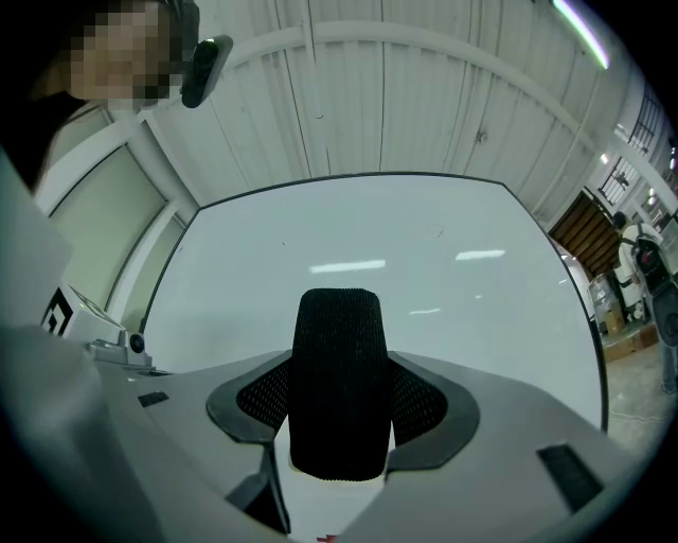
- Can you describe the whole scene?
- A wide fisheye view looks past pale grey gripper parts and a dark, ribbed pad toward a large white panel with a dark border. Behind it is a white panelled wall, and at the right an open indoor work area where a person stands. At the top left, part of another person is visible with a pixelated patch over them.
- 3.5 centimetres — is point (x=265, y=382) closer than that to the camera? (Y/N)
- N
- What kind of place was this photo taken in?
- An indoor workshop or warehouse-like space
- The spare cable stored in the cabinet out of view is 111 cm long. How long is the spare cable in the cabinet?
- 111 cm
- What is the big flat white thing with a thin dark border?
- A whiteboard
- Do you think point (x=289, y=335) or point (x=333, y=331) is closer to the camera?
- Point (x=333, y=331)
